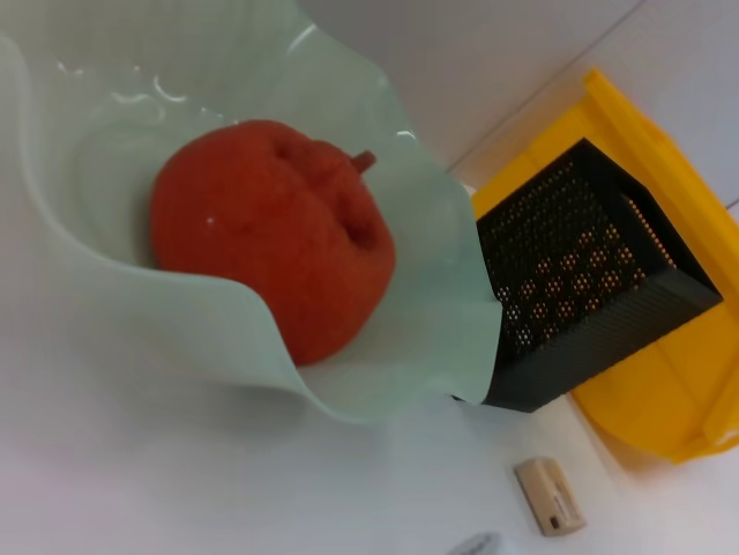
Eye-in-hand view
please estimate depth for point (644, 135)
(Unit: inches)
15.7 in
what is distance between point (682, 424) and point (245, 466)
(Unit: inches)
10.3 in
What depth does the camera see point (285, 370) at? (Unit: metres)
0.160 m
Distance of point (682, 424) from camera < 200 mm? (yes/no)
no
